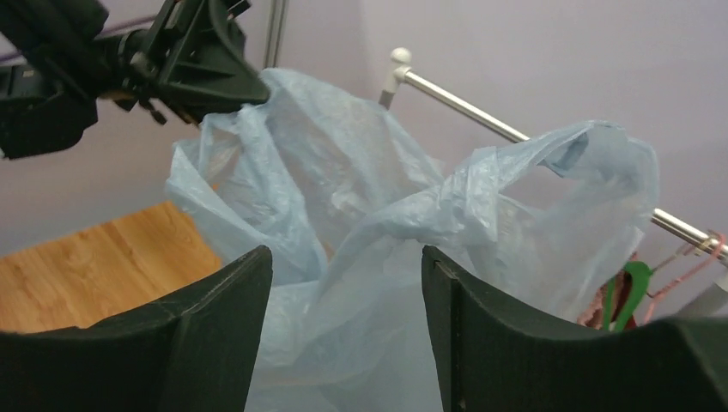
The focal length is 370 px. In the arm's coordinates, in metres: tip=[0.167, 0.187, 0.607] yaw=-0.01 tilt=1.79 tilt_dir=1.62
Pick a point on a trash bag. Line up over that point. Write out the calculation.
Trash bag: at (304, 178)
Spot straight below the gripper: (306, 367)
Error right in the picture: about -0.023 m
Error up in the picture: about 0.129 m
Picture right, in the arm's axes = (cos(yaw), sin(yaw)) = (cos(-0.01), sin(-0.01)) = (1.000, -0.010)
Picture up, in the arm's axes = (-sin(yaw), cos(yaw)) = (0.010, 1.000)
Move = error right * picture right + error up * picture up = -0.023 * (1.000, -0.010) + 0.129 * (0.010, 1.000) = (-0.022, 0.129) m
Target = tip + move = (0.167, 0.187) + (-0.022, 0.129) = (0.145, 0.316) m
Length of the move = sqrt((-0.022)^2 + 0.129^2) = 0.131 m
Lined up before the move (within 0.02 m)? 0.131 >= 0.02, so no
